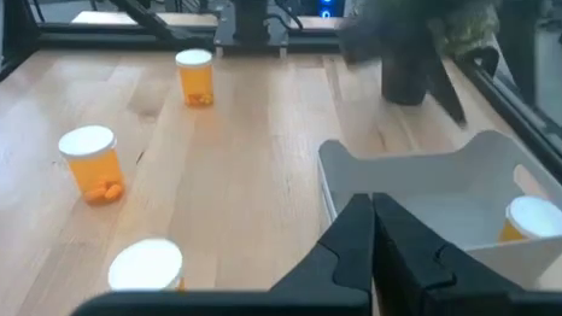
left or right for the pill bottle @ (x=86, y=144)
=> left
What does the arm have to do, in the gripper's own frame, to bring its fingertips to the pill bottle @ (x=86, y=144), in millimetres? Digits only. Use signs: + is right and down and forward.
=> -228, 56, 236
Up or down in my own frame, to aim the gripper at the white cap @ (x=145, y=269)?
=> down
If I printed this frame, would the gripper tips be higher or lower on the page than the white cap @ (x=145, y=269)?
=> higher
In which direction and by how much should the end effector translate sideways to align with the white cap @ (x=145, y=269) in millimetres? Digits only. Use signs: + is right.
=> -128
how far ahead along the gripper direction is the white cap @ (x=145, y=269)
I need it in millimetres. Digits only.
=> 113
